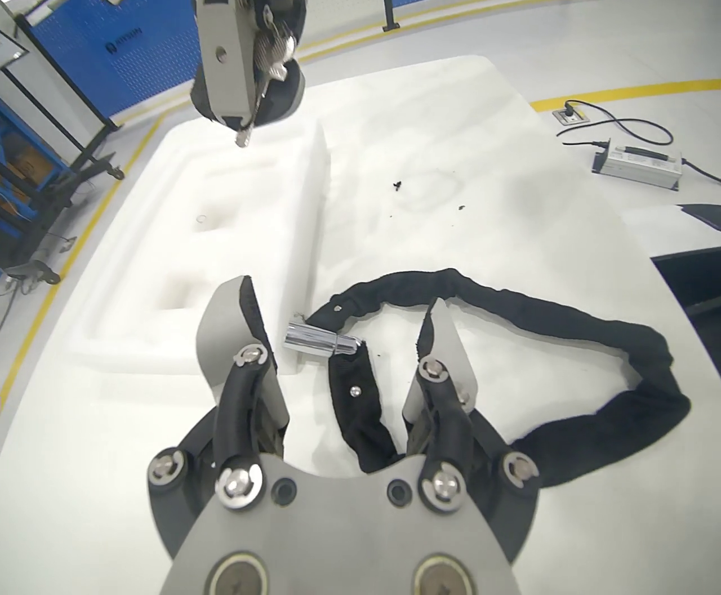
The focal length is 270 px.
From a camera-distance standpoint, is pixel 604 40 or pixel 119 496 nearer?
pixel 119 496

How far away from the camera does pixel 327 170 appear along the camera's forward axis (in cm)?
33.8

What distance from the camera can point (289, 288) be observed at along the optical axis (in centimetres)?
21.4

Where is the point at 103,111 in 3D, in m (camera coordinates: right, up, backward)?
(-2.574, 2.048, -2.633)

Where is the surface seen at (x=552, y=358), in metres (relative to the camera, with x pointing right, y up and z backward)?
(0.139, -0.037, -0.176)

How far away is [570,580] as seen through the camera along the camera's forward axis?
0.119 meters

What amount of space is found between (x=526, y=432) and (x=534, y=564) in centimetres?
6.7

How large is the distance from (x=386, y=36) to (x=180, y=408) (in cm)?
303.9

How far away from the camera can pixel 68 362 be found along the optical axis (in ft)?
0.861

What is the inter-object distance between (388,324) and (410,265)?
2.40 inches

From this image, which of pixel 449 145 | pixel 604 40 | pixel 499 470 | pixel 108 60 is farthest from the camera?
pixel 108 60

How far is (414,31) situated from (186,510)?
3.057m

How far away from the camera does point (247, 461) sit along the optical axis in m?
0.062

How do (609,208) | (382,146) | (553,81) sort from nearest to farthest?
1. (609,208)
2. (382,146)
3. (553,81)

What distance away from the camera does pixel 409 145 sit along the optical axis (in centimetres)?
33.0

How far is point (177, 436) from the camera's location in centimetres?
20.2

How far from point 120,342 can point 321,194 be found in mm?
246

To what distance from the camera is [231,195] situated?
0.957 feet

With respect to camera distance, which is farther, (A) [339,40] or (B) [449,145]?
(A) [339,40]

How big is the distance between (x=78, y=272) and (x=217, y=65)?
208.8 centimetres

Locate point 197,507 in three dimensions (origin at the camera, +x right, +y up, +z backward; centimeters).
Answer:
(-3.6, -4.9, -6.2)

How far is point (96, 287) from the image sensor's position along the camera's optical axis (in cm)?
25.2

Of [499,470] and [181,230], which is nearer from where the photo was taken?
[499,470]
